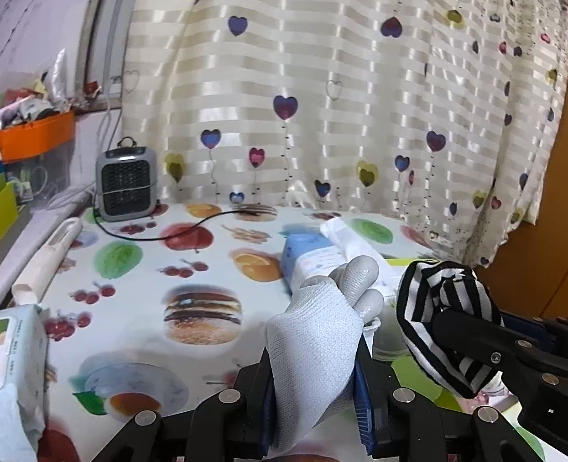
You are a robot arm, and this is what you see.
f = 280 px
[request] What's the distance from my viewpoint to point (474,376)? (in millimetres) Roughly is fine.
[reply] Approximately 93mm.
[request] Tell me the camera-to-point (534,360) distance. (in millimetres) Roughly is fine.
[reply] Its depth is about 61mm.
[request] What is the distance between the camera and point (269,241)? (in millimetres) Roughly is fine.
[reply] 475mm or so.
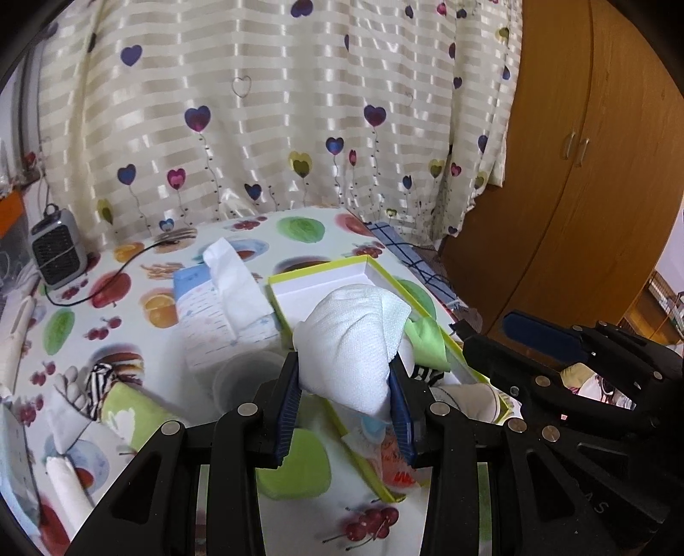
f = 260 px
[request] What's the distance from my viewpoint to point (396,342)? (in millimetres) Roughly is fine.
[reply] Approximately 112mm.
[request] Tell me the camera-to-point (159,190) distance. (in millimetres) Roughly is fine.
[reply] Its depth is about 448mm.
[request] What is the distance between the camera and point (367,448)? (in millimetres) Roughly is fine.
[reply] 172mm or so.
